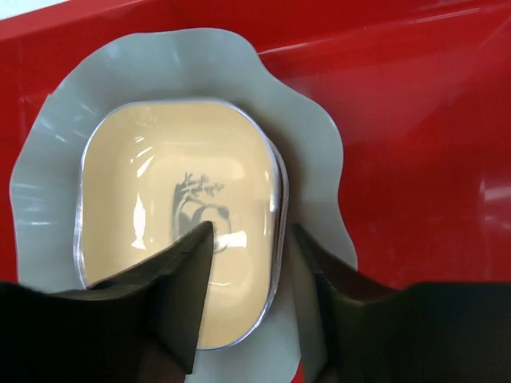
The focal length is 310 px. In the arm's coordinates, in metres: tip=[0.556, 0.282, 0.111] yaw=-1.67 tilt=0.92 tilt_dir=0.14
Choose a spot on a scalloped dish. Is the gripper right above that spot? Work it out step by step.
Scalloped dish: at (48, 159)
Where the gripper would land: (267, 224)
Error right in the image ≈ -0.151 m
Error up in the image ≈ 0.039 m
Image right, in the arm's axes = (cos(yaw), sin(yaw)) = (cos(-1.67), sin(-1.67)) = (-0.099, -0.995)
Image up, in the arm's axes = (-sin(yaw), cos(yaw)) = (0.995, -0.099)
Move = error right × image right + error up × image up = -0.151 × (-0.099, -0.995) + 0.039 × (0.995, -0.099) = (0.054, 0.146) m
Target = tip + move = (0.556, 0.282) + (0.054, 0.146) = (0.610, 0.428) m
Distance to move = √(0.054² + 0.146²) = 0.156 m
Lined up (within 0.02 m)? 0.156 ≥ 0.02, so no
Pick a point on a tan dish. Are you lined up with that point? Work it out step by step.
Tan dish: at (144, 207)
Where the gripper would land: (267, 224)
Error right in the image ≈ -0.096 m
Error up in the image ≈ 0.007 m
Image right, in the arm's axes = (cos(yaw), sin(yaw)) = (cos(-1.67), sin(-1.67)) = (-0.099, -0.995)
Image up, in the arm's axes = (-sin(yaw), cos(yaw)) = (0.995, -0.099)
Move = error right × image right + error up × image up = -0.096 × (-0.099, -0.995) + 0.007 × (0.995, -0.099) = (0.016, 0.095) m
Target = tip + move = (0.556, 0.282) + (0.016, 0.095) = (0.572, 0.377) m
Distance to move = √(0.016² + 0.095²) = 0.096 m
Lined up (within 0.02 m)? 0.096 ≥ 0.02, so no
